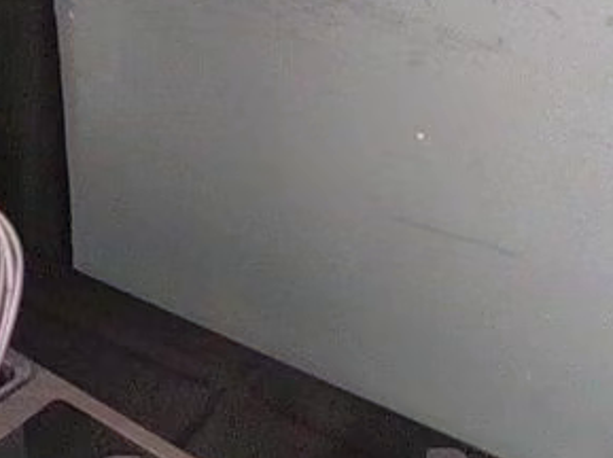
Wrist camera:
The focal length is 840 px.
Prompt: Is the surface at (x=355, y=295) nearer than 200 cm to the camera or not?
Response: yes

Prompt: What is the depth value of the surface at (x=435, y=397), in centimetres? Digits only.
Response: 90.1

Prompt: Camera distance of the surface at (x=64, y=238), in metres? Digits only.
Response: 1.031

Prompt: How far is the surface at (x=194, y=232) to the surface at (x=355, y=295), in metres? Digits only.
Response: 0.201

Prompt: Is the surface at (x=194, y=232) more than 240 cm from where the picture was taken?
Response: no

